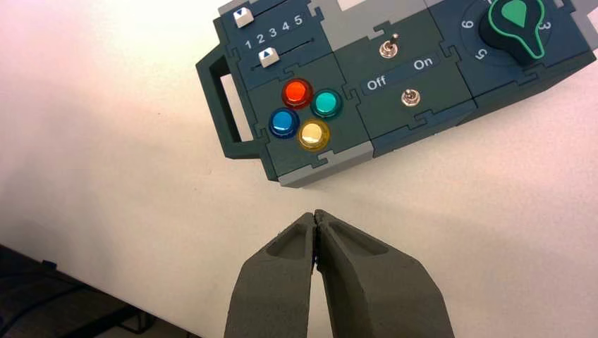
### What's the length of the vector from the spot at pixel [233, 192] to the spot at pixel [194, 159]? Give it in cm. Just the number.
7.7

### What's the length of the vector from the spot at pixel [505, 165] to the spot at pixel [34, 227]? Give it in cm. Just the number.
68.5

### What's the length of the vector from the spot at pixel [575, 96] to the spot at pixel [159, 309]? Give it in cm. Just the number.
58.0

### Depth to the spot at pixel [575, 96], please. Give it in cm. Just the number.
32.7

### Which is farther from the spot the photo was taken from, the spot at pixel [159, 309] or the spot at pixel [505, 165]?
spot at pixel [159, 309]

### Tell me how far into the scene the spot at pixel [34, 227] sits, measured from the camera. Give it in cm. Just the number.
48.2

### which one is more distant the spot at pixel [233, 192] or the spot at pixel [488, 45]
spot at pixel [233, 192]

